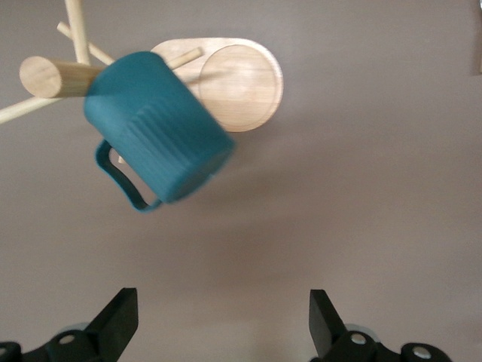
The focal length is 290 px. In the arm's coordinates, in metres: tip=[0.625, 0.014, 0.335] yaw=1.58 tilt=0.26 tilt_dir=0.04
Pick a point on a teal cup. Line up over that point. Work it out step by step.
Teal cup: at (149, 118)
Where the gripper would land: (234, 151)
Gap right in the image ≈ -0.052 m
Gap up in the image ≈ 0.089 m
Image right, in the arm's axes = (cos(yaw), sin(yaw)) = (cos(1.58), sin(1.58)) = (-0.009, 1.000)
Image up, in the arm's axes = (-sin(yaw), cos(yaw)) = (-1.000, -0.009)
Move = gap right × image right + gap up × image up = -0.052 × (-0.009, 1.000) + 0.089 × (-1.000, -0.009) = (-0.089, -0.053) m
Target = tip + move = (0.625, 0.014) + (-0.089, -0.053) = (0.536, -0.039) m
Length of the move = √((-0.089)² + (-0.053)²) = 0.104 m
Already lined up (within 0.02 m)? 0.104 ≥ 0.02, so no
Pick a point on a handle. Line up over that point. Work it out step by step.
Handle: at (102, 158)
Where the gripper would land: (234, 151)
Gap right in the image ≈ -0.115 m
Gap up in the image ≈ 0.049 m (measured in the arm's xy plane; from this camera angle, the point appears below the landing spot)
Image right, in the arm's axes = (cos(yaw), sin(yaw)) = (cos(1.58), sin(1.58)) = (-0.009, 1.000)
Image up, in the arm's axes = (-sin(yaw), cos(yaw)) = (-1.000, -0.009)
Move = gap right × image right + gap up × image up = -0.115 × (-0.009, 1.000) + 0.049 × (-1.000, -0.009) = (-0.048, -0.115) m
Target = tip + move = (0.625, 0.014) + (-0.048, -0.115) = (0.577, -0.101) m
Length of the move = √((-0.048)² + (-0.115)²) = 0.125 m
Already lined up (within 0.02 m)? 0.125 ≥ 0.02, so no
